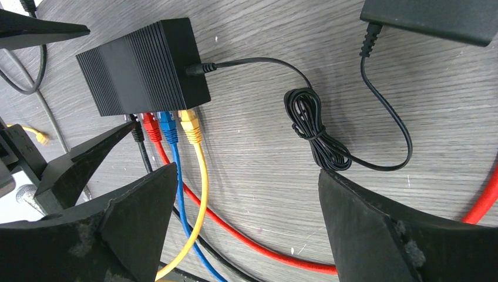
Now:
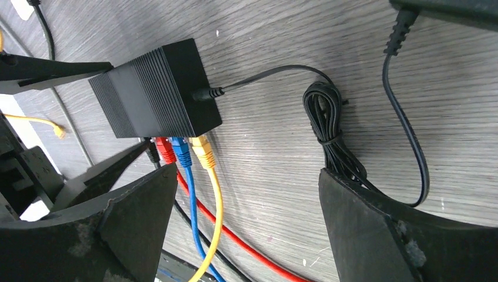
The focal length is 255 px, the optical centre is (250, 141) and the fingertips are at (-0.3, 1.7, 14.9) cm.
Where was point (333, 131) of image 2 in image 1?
[318, 125]
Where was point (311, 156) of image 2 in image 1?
[299, 146]
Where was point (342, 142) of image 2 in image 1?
[326, 134]
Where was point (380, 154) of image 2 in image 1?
[357, 140]
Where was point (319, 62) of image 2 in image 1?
[306, 63]
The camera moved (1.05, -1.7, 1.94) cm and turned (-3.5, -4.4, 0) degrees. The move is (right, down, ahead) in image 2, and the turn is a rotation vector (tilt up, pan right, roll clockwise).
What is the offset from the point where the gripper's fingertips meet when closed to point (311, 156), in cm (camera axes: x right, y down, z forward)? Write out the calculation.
In image 1: (299, 146)
Lens distortion: small
Corrected for the turn = (299, 146) rotated by (3.5, 4.4, 0) degrees = (320, 130)
Shift in y = 130 - 156 = -26 px
Pixels from centre = 130 - 141 = -11 px
Depth = (focal length * move down - pixels from centre * move ahead) / shift = (255 * (-1.7) - (-11) * 1.94) / (-26) = (-433.5 - (-21.34)) / (-26) = -412.16 / (-26) = 15.9 cm
Right of the camera = (x - centre x) * depth / focal length = (311 - 250) * 15.9 / 255 = 3.8 cm
Down from the camera = (y - centre y) * depth / focal length = (156 - 141) * 15.9 / 255 = 0.9 cm
Offset = (right, down, depth) - fingertips = (3.8, 0.9, 15.9) - (-0.3, 1.7, 14.9) = (4.1, -0.8, 1.0) cm
Between the fingers? maybe
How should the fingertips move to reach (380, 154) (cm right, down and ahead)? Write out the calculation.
In image 1: (357, 140)
Lens distortion: small
Corrected for the turn = (357, 140) rotated by (3.5, 4.4, 0) degrees = (381, 124)
Shift in y = 124 - 154 = -30 px
Pixels from centre = 124 - 141 = -17 px
Depth = (focal length * move down - pixels from centre * move ahead) / shift = (255 * (-1.7) - (-17) * 1.94) / (-30) = (-433.5 - (-32.98)) / (-30) = -400.52 / (-30) = 13.4 cm
Right of the camera = (x - centre x) * depth / focal length = (380 - 250) * 13.4 / 255 = 6.8 cm
Down from the camera = (y - centre y) * depth / focal length = (154 - 141) * 13.4 / 255 = 0.7 cm
Offset = (right, down, depth) - fingertips = (6.8, 0.7, 13.4) - (-0.3, 1.7, 14.9) = (7.1, -1.0, -1.5) cm
Between the fingers? no
